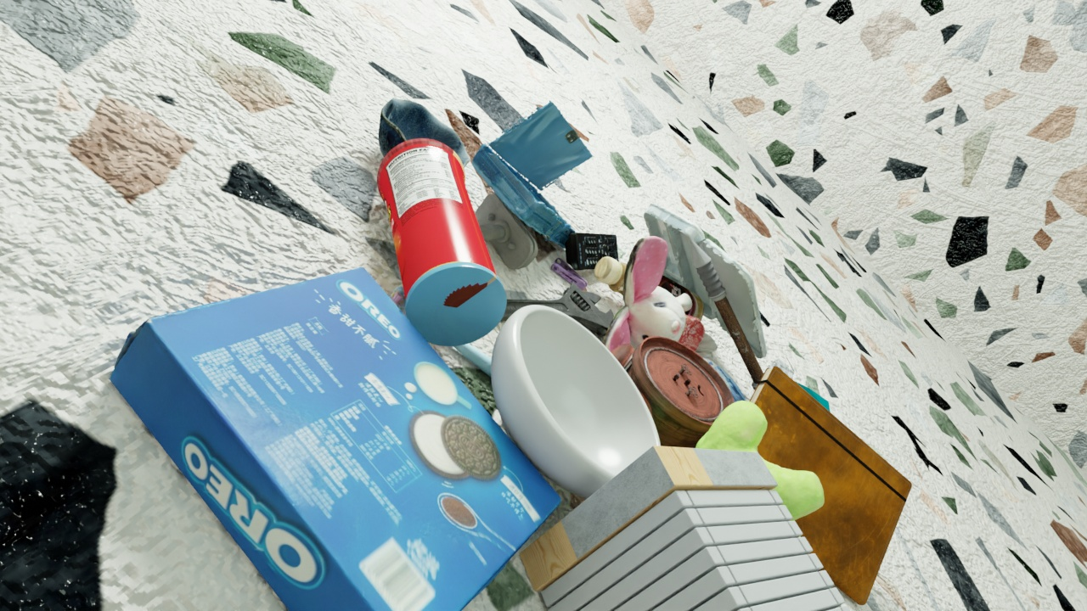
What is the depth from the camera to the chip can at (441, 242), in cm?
69.6
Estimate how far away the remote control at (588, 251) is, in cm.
99.9
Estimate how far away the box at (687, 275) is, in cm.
102.3
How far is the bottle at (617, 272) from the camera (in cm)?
100.4
